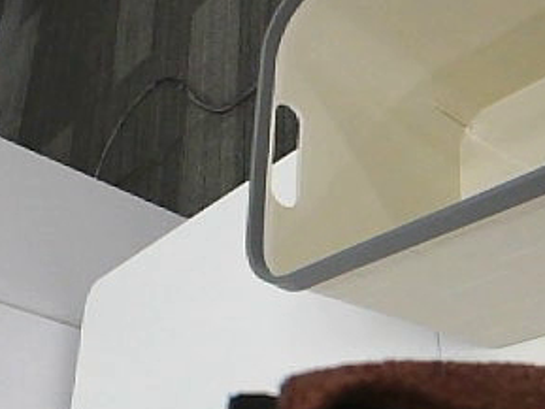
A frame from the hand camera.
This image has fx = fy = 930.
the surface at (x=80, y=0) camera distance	12.6 ft
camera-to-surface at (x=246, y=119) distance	8.2 ft
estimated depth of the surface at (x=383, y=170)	2.4 ft
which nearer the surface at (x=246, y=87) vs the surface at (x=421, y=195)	The surface at (x=421, y=195)
